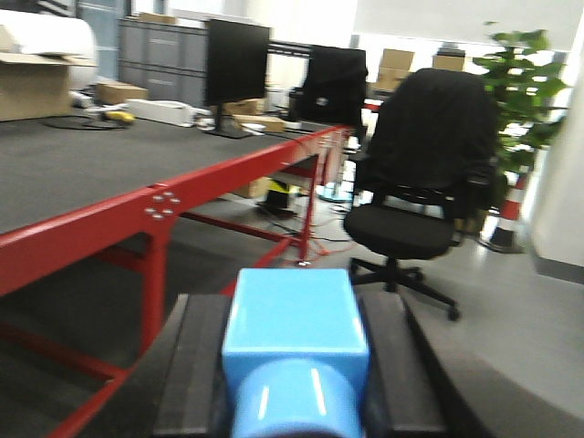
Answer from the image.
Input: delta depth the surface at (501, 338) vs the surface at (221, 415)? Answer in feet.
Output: About 7.4 feet further away.
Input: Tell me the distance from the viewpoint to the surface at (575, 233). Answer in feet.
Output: Maybe 10.6 feet.
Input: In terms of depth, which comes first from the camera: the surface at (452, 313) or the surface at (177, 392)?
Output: The surface at (177, 392) is nearer the lens.
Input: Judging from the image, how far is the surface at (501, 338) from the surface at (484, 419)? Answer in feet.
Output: That's roughly 8.5 feet.
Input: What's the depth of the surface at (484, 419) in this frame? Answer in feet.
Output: Its depth is about 0.2 feet.
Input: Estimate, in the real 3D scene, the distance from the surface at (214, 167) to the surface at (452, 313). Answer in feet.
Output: Best guess: 5.7 feet.
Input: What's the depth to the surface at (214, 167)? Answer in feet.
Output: About 4.1 feet.
